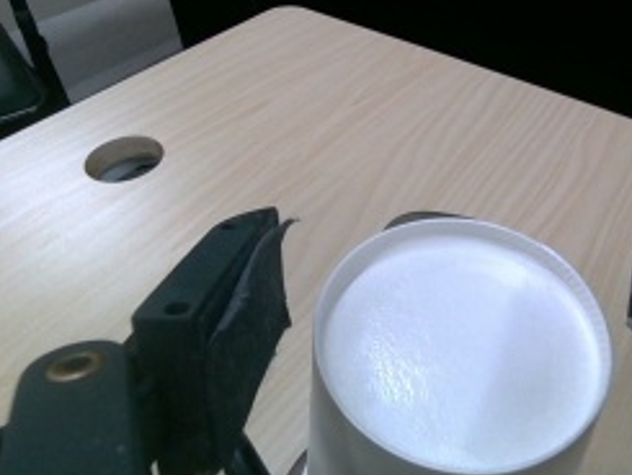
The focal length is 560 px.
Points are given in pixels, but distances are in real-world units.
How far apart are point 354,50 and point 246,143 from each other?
15.5 cm

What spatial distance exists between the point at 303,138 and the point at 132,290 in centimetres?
15.5

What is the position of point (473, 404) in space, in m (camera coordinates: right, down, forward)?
(0.028, 0.030, 0.099)

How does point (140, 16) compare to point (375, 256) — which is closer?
point (375, 256)

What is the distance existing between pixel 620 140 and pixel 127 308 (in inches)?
13.25

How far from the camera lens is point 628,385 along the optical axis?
0.805 feet

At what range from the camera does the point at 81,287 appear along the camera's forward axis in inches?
12.49

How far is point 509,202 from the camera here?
1.103 feet

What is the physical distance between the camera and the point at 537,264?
0.395 ft

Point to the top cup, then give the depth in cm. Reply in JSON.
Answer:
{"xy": [463, 352], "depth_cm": 10.8}

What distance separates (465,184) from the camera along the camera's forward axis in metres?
0.351

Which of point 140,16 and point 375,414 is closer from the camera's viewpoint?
point 375,414

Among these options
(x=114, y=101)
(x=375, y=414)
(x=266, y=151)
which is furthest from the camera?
(x=114, y=101)

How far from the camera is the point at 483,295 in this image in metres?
0.117

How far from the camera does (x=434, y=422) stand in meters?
0.098

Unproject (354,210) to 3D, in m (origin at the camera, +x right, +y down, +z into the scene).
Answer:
(0.024, -0.017, 0.342)

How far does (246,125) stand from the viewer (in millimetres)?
413
